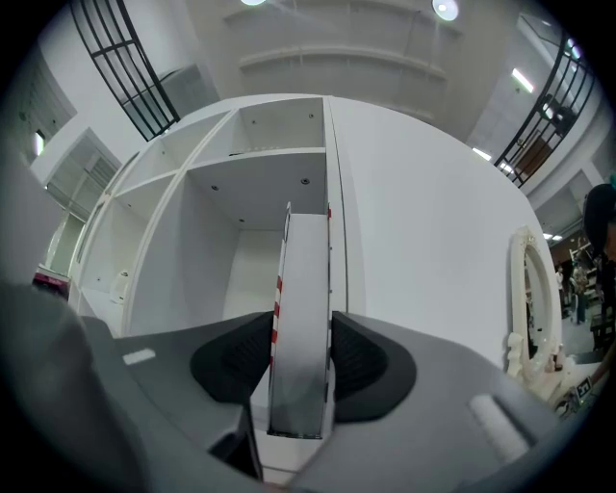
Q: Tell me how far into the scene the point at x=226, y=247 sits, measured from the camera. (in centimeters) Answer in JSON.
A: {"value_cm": 36.8}
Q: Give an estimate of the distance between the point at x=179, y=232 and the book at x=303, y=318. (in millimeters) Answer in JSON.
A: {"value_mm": 293}
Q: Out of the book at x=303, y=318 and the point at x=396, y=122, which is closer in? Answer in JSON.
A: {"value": "book at x=303, y=318"}
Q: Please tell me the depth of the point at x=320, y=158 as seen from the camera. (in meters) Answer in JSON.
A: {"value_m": 0.220}
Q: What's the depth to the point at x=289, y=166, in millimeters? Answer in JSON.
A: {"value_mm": 233}
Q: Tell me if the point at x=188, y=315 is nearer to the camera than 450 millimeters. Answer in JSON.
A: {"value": true}
